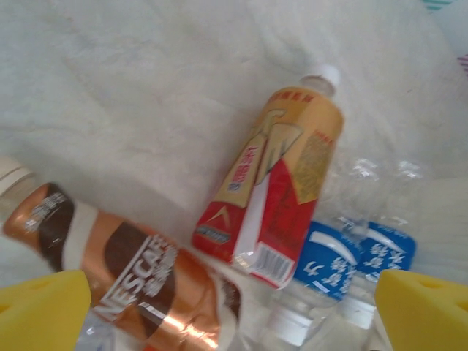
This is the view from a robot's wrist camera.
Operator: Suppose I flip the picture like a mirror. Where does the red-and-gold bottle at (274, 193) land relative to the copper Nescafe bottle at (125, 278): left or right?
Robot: left
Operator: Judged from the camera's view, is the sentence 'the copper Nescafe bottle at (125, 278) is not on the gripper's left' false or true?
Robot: false
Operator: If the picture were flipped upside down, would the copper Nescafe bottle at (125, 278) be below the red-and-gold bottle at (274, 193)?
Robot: no
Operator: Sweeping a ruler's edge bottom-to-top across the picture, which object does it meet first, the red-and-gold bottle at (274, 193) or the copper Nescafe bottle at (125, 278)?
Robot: the copper Nescafe bottle
